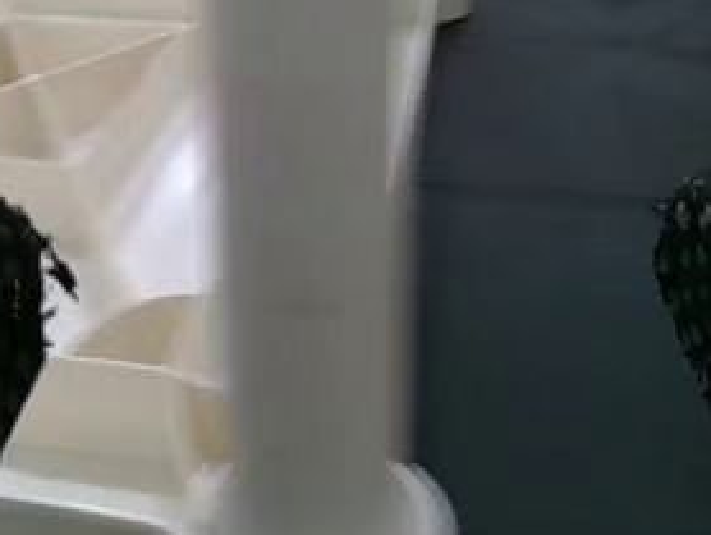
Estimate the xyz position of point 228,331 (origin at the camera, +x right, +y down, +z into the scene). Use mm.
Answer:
(-22, 11, 174)

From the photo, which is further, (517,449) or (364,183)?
(517,449)

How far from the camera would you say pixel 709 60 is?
0.574 m

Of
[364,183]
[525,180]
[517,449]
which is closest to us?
[364,183]

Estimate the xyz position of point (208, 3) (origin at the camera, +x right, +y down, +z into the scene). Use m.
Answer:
(-0.021, -0.038, 0.147)

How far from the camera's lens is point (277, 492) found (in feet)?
0.620

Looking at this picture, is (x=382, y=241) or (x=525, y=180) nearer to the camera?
(x=382, y=241)

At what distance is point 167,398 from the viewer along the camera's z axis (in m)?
0.242

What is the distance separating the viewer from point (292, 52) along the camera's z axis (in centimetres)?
14.7

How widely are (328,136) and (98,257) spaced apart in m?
0.215

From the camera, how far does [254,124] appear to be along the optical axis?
6.04 inches

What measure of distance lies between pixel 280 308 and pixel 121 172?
0.238 metres

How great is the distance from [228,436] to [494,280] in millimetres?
191

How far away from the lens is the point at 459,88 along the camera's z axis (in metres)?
0.527

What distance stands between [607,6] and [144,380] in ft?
1.643

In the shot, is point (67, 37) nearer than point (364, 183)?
No

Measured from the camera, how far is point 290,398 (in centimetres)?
17.7

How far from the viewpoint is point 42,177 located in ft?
1.173

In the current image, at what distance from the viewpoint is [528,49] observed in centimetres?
58.0

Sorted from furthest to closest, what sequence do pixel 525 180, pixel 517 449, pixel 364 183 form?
1. pixel 525 180
2. pixel 517 449
3. pixel 364 183

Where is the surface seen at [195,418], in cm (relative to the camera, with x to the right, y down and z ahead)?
(-3.7, 3.5, 24.0)

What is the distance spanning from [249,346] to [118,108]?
0.298 metres

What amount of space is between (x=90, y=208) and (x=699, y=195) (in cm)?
28.8
